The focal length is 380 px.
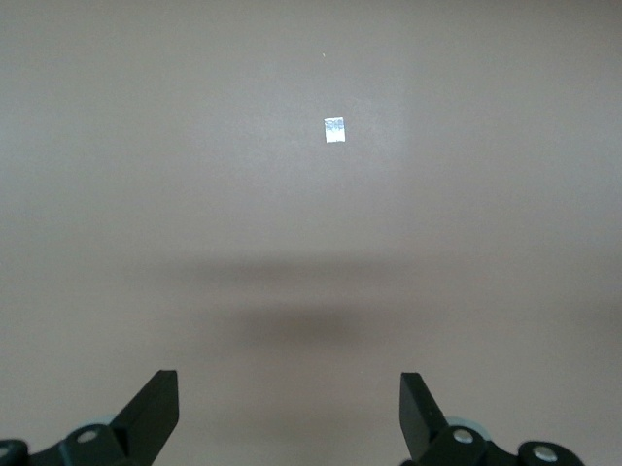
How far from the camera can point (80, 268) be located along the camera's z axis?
0.503 metres

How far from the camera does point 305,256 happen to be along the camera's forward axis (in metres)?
0.506

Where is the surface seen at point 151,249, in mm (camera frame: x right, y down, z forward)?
(-218, 16, 502)

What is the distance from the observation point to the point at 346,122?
19.11 inches

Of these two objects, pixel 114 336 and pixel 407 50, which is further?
pixel 114 336

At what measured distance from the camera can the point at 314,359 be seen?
1.719 ft

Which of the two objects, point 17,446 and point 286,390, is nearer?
point 17,446

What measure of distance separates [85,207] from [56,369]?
0.232m

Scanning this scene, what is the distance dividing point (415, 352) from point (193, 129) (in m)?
0.424

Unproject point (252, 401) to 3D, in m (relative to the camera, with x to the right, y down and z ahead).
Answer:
(-0.087, 0.232, 0.530)

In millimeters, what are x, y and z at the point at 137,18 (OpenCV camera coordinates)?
(-220, -273, 466)

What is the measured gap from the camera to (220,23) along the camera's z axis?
18.43 inches

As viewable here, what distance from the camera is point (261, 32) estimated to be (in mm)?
470

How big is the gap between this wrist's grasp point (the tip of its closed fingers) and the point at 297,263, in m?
0.344

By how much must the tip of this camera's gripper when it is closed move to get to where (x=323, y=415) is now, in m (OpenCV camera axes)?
(0.023, 0.191, 0.370)

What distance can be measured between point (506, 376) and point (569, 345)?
0.097m

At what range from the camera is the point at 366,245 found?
0.505m

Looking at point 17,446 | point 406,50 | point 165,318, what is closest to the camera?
point 17,446

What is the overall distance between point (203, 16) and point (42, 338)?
48.0 cm

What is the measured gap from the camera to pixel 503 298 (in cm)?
51.7

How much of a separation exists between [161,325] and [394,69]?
0.459 meters

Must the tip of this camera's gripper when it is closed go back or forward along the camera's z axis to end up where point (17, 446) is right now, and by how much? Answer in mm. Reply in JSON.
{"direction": "back", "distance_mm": 65}

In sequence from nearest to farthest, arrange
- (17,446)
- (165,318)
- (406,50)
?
(17,446) → (406,50) → (165,318)

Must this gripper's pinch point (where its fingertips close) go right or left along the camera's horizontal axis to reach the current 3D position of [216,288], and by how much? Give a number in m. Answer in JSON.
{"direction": "left", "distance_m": 0.122}

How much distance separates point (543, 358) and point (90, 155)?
2.221 feet

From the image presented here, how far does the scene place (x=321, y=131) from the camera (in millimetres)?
486

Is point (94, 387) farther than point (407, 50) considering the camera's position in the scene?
Yes
